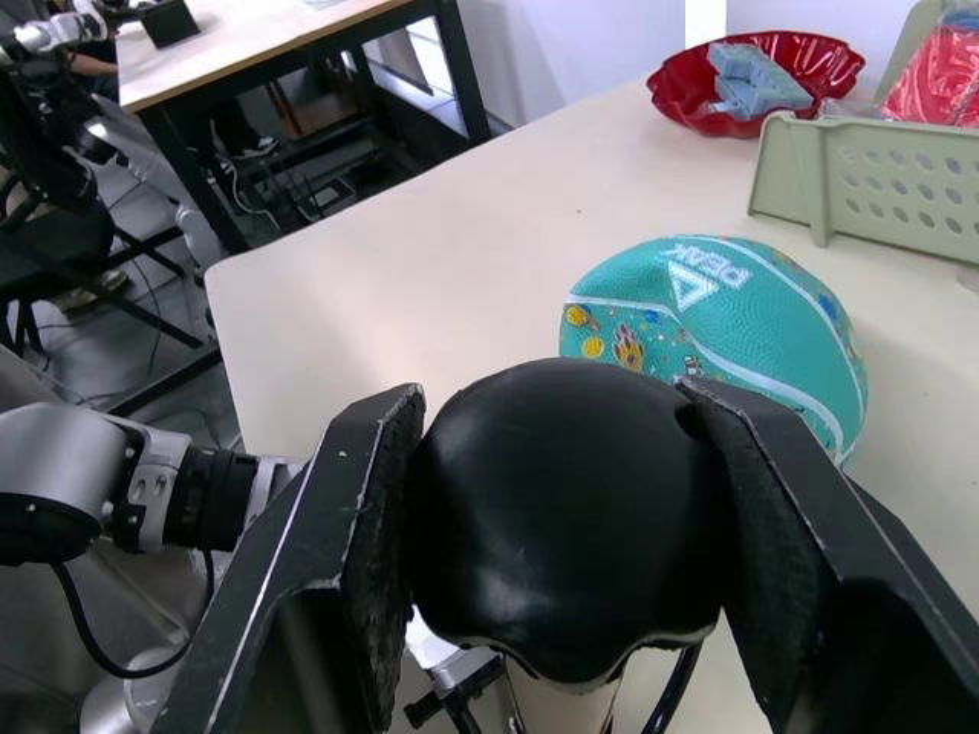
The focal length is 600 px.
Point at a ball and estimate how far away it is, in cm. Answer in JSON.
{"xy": [725, 309], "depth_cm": 29.9}
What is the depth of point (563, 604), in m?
0.067
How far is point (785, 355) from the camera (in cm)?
28.4
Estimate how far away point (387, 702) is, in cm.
6.8
